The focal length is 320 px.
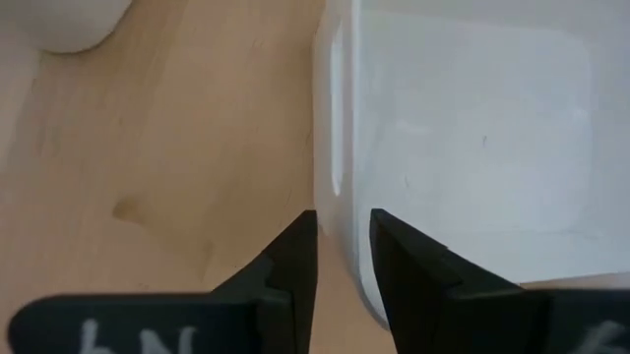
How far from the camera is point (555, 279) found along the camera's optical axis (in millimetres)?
185

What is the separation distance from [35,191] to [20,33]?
0.210ft

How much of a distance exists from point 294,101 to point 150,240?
0.303ft

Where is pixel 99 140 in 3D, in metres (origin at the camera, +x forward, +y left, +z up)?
(0.137, 0.093, 0.017)

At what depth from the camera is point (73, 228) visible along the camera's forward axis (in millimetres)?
136

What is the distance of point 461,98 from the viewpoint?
168mm

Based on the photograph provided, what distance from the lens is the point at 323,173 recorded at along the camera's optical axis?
14.8 cm

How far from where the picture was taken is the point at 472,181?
0.173 meters

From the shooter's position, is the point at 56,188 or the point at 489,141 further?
the point at 489,141

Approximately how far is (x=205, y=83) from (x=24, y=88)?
2.82 inches

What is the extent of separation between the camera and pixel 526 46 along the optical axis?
17.7 centimetres

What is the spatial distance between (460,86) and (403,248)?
0.125 m

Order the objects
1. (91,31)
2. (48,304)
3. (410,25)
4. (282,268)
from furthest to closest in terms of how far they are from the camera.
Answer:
1. (410,25)
2. (91,31)
3. (282,268)
4. (48,304)

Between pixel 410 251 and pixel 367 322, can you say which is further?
pixel 367 322

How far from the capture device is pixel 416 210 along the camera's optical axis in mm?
165

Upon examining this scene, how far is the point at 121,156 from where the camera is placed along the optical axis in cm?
13.9

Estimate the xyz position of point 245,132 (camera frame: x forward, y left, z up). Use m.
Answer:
(0.151, 0.032, 0.022)

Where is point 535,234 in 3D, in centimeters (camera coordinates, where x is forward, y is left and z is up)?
(18.4, -12.9, -3.3)

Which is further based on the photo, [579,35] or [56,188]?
[579,35]

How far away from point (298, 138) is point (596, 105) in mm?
181

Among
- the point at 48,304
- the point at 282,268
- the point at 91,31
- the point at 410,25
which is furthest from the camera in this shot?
the point at 410,25

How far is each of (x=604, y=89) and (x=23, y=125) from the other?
0.302m

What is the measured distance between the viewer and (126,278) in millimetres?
141
